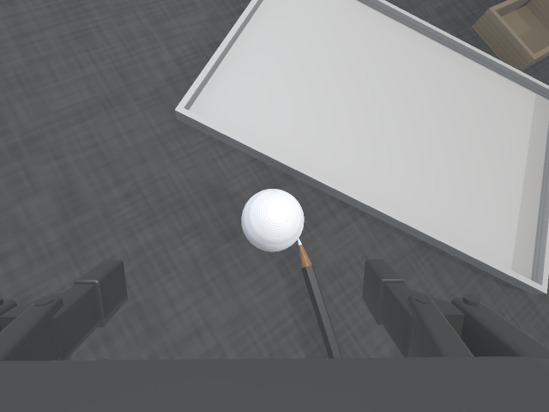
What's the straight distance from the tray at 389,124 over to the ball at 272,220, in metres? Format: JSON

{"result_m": 0.153}

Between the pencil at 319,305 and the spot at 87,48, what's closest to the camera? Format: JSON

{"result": "pencil at 319,305"}

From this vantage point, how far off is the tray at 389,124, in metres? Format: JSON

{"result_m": 0.250}

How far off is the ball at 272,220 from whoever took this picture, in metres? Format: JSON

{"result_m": 0.167}

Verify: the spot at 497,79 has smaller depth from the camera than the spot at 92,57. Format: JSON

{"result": false}

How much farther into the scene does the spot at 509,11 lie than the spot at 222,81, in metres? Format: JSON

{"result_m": 0.089}

